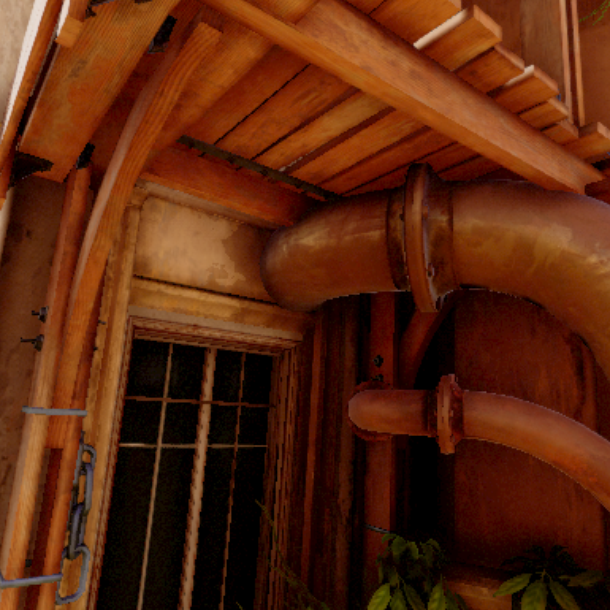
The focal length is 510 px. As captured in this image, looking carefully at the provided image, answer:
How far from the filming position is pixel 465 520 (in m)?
2.61

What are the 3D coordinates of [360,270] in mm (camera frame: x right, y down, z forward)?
(270, -171, 2429)

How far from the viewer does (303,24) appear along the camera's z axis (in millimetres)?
1307

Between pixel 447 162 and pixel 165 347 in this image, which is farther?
pixel 165 347

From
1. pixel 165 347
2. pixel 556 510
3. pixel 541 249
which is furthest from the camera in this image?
pixel 165 347

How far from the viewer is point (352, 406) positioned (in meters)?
2.01

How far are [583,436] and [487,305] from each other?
131cm

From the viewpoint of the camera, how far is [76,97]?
1545 mm

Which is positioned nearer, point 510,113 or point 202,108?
point 202,108

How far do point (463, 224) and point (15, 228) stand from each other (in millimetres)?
1950

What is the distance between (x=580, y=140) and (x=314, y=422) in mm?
2123

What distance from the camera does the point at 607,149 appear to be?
6.90ft

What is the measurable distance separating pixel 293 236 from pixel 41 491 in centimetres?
162

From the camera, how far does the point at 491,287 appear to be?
2286 millimetres

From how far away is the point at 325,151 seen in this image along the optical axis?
2.29 metres

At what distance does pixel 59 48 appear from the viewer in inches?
53.3

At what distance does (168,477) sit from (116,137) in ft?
6.30

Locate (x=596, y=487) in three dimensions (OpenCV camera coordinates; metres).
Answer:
(0.86, 0.54, 1.50)

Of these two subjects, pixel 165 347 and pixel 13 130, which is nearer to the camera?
pixel 13 130

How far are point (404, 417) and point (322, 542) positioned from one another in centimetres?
172

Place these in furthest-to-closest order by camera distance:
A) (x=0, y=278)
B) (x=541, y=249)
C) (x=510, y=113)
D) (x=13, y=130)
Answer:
(x=0, y=278)
(x=541, y=249)
(x=510, y=113)
(x=13, y=130)

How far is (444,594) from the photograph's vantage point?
2.41 meters

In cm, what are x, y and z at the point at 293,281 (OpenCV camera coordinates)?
(-6, -13, 274)
